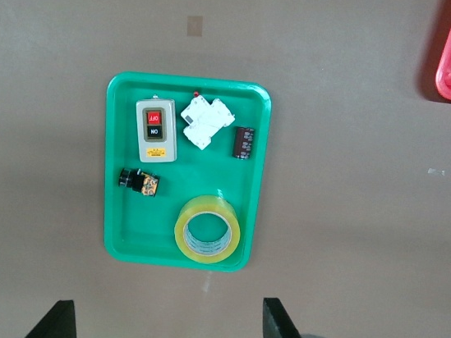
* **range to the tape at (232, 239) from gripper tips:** 386 millimeters.
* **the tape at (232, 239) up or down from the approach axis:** Down.
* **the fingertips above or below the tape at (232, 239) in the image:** Below.
